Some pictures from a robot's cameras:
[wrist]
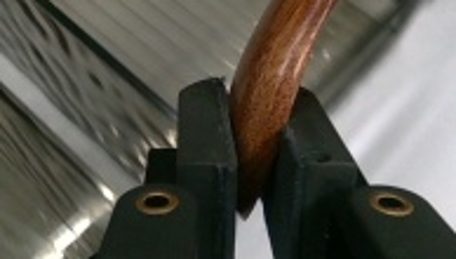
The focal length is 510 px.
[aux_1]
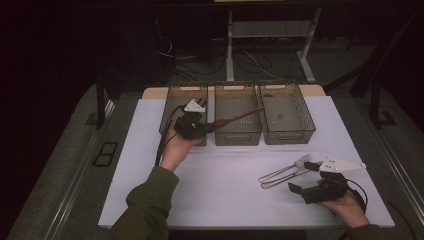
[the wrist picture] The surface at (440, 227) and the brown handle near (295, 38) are 1.6 inches apart.
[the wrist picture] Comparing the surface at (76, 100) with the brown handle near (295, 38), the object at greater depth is the surface at (76, 100).
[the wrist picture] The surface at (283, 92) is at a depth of 3.6 inches.
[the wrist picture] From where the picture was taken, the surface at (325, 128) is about 3.6 inches away.
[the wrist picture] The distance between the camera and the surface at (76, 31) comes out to 5.9 inches.
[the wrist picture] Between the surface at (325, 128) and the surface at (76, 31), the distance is 3.6 inches.
